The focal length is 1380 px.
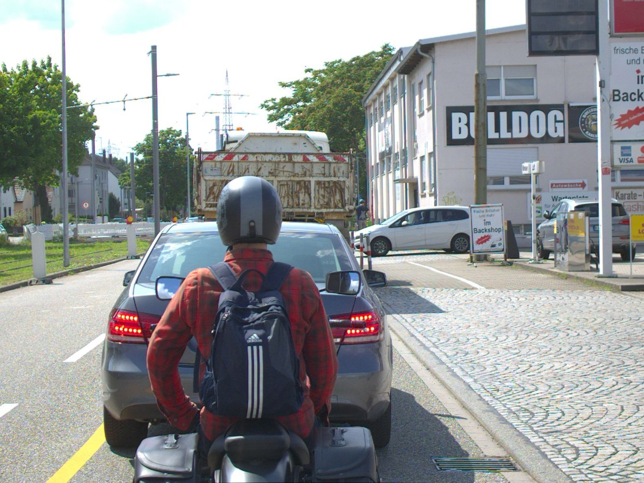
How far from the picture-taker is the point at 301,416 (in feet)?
15.3

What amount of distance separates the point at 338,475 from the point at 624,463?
13.7ft

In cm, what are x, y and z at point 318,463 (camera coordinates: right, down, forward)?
(-1, 75, 469)

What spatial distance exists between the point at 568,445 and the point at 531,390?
275cm

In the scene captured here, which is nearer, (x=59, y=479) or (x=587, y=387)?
(x=59, y=479)

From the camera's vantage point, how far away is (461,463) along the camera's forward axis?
865 centimetres

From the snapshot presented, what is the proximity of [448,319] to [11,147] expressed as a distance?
56966mm

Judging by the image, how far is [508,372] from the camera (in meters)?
13.0

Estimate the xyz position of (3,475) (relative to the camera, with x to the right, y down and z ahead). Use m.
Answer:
(-1.89, 1.38, 8.16)

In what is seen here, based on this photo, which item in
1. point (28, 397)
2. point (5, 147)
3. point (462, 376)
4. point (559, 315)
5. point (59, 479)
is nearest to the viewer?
point (59, 479)

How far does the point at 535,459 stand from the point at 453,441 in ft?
2.98

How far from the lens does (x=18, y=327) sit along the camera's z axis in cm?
1864

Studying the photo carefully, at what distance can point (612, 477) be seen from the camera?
314 inches

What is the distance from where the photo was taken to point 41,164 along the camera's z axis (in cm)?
7504

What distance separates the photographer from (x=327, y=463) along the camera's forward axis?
4.80 meters

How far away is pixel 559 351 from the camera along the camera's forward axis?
47.3ft

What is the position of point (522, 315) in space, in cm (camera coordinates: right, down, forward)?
(278, 102, 1920)

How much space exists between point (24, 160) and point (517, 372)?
62.3 metres

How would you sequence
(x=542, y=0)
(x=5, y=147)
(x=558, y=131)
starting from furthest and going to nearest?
(x=5, y=147) > (x=558, y=131) > (x=542, y=0)

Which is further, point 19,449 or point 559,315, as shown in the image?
point 559,315

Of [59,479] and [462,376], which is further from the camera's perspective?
[462,376]

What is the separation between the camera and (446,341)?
52.6ft

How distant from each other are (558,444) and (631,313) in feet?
33.1
